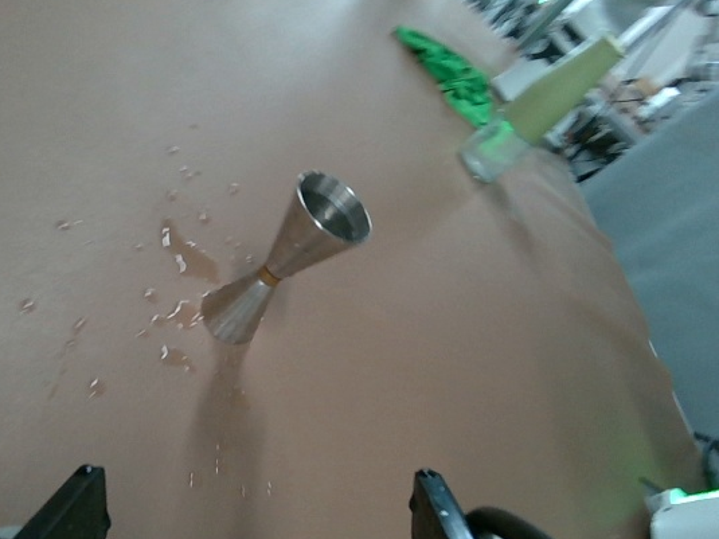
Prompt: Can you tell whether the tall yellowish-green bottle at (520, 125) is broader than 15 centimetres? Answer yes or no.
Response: no

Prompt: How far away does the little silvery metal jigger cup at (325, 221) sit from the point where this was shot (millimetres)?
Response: 285

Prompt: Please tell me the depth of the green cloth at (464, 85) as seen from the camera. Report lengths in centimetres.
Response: 95.3

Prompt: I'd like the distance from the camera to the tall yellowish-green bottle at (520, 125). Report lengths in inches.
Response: 28.6

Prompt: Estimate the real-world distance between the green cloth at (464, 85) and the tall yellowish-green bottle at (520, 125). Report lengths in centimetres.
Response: 27.2

